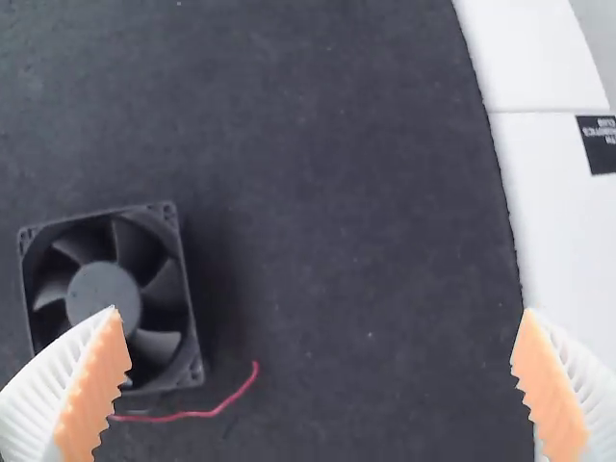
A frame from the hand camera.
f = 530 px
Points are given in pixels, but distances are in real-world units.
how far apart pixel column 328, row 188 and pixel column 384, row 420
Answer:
0.134 m
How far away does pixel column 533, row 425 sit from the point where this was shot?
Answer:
0.288 m
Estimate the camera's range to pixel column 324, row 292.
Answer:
0.286 m
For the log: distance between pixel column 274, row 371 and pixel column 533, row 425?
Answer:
0.165 m
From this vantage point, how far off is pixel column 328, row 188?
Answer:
0.296 m
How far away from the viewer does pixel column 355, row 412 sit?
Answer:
0.278 m
